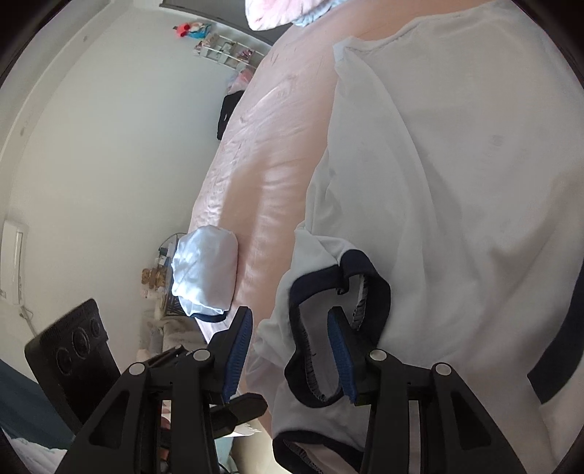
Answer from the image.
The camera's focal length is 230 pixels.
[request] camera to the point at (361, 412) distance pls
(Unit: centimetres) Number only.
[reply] 9.2
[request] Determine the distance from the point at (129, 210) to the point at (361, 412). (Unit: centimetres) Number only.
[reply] 206.3
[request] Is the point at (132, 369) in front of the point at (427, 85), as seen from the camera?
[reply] yes
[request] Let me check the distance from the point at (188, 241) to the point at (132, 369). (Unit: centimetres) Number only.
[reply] 31.7
